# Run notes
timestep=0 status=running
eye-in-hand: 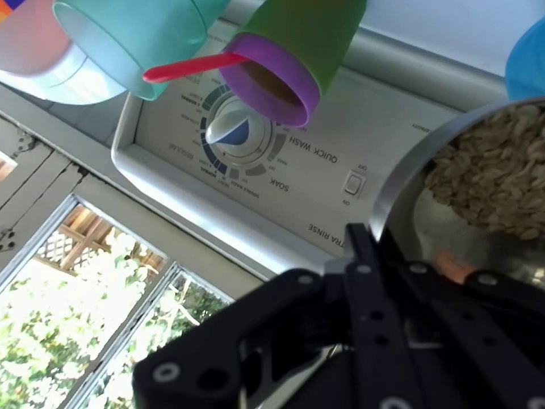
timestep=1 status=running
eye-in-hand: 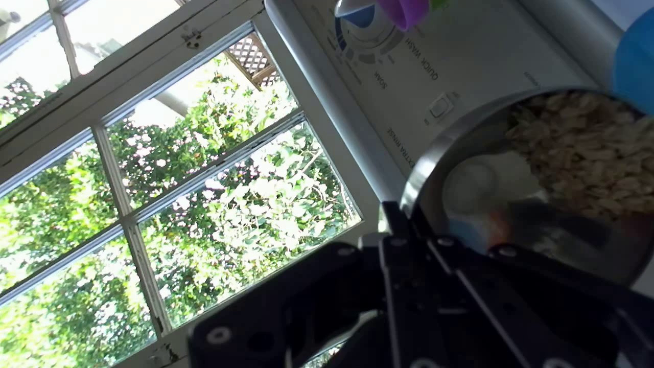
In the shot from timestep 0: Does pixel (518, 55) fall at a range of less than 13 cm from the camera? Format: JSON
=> {"answer": false}
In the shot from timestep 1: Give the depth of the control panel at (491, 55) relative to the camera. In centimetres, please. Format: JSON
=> {"answer_cm": 28.7}
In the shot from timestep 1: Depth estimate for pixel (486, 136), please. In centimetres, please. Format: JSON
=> {"answer_cm": 18.0}
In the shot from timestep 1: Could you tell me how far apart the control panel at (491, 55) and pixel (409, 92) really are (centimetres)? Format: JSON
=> {"answer_cm": 7.3}
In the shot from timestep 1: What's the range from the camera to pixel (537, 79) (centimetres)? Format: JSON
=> {"answer_cm": 26.7}
